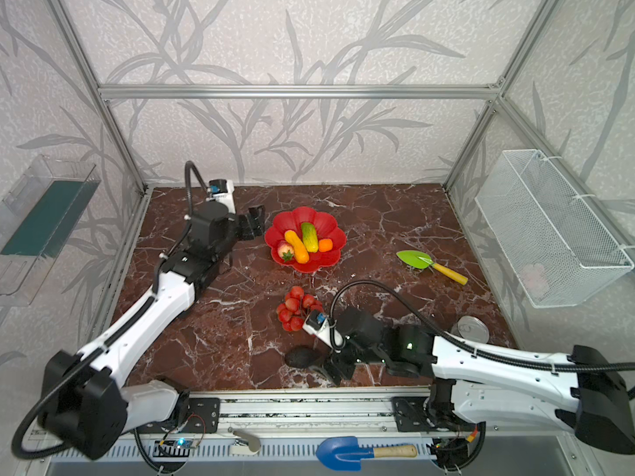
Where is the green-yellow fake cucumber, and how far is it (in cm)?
(309, 232), 104.4 cm
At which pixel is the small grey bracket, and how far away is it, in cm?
(246, 443), 71.2 cm
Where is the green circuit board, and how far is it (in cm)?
(164, 448), 74.2 cm
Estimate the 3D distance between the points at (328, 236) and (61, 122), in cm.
81.8
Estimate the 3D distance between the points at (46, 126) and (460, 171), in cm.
130.1
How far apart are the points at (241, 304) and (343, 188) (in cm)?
58.4
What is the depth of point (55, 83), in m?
0.814
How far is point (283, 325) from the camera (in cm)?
87.9
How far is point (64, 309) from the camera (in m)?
0.854
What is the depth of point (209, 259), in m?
0.605
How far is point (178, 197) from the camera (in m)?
1.204
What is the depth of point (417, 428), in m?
0.740
